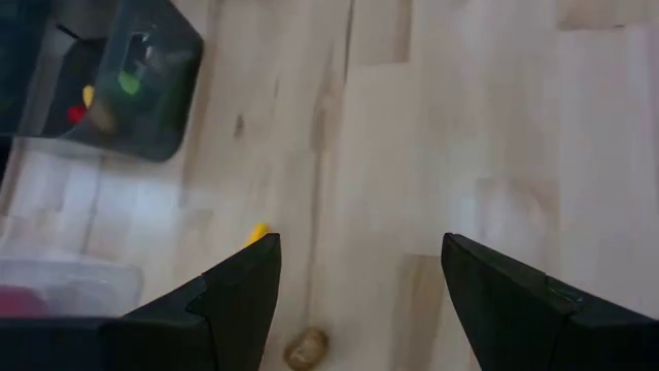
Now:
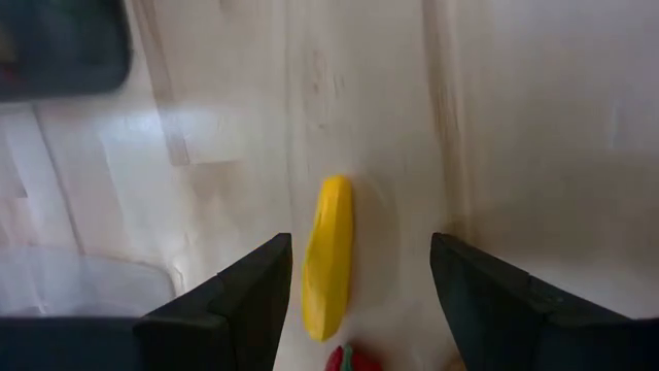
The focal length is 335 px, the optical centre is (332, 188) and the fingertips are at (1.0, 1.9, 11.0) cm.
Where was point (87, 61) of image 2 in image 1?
[152, 141]
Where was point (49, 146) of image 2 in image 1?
[99, 185]
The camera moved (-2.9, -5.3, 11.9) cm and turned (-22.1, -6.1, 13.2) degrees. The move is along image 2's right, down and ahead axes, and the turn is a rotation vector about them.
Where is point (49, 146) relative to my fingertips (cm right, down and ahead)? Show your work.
Same point in image 1: (99, 185)
Lens distortion: small
Without the rotation = (99, 185) rotated by (22.1, 6.1, -13.2) degrees = (129, 105)
Parallax in x = 129 - 49 = 80 px
Pixels from centre = 129 - 332 = -203 px
Depth = (focal length * move right - pixels from centre * move ahead) / parallax = (335 * (-2.9) - (-203) * 11.9) / 80 = (-971.5 - (-2415.7)) / 80 = 1444.2 / 80 = 18.1 cm
Right of the camera ~ -15.5 cm
Down from the camera ~ -2.3 cm
Offset = (right, down, depth) - fingertips = (-15.5, -2.3, 18.1) - (1.0, 1.9, 11.0) = (-16.5, -4.2, 7.1) cm
If I closed now, would that point be between the fingertips? no
